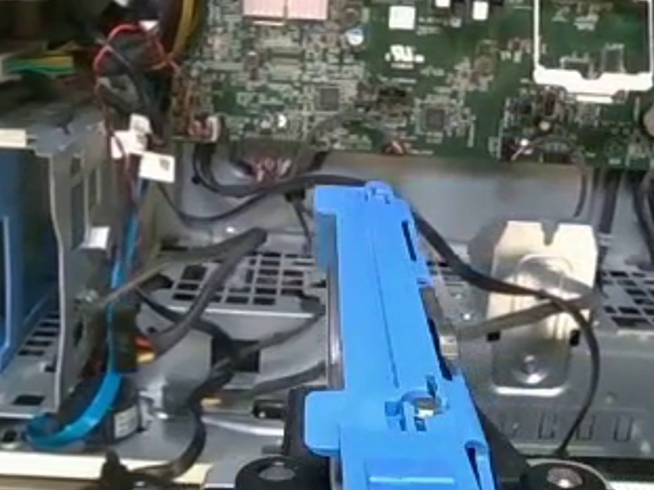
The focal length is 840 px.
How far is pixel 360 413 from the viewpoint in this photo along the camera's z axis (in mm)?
126

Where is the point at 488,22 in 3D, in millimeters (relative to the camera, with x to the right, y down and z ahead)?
(88, -121, 443)

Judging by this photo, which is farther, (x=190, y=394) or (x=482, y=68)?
(x=482, y=68)

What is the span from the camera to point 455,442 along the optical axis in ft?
0.39

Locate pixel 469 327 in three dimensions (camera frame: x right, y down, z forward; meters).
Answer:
(0.069, 0.039, 0.410)

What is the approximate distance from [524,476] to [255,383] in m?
0.31

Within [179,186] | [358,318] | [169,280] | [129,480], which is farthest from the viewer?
[179,186]

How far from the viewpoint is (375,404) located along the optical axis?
0.13 m

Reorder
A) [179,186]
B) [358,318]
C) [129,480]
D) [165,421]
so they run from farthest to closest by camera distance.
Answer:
[179,186] → [165,421] → [358,318] → [129,480]

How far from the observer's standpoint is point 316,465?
0.12 m

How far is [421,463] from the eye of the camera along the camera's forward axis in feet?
0.37

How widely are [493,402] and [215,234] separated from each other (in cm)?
18.5

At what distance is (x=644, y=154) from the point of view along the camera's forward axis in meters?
0.47

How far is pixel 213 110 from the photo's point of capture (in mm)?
460

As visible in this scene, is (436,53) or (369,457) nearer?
(369,457)

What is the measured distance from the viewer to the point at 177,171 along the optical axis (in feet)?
1.58

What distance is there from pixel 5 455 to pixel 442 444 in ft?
0.93

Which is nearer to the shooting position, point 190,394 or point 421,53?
point 190,394

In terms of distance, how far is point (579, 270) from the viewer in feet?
1.32

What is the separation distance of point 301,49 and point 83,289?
173 millimetres

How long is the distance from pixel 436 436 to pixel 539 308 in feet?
0.88

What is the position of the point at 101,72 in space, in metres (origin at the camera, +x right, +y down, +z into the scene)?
(-0.107, -0.082, 0.391)

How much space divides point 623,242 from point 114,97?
0.31 metres
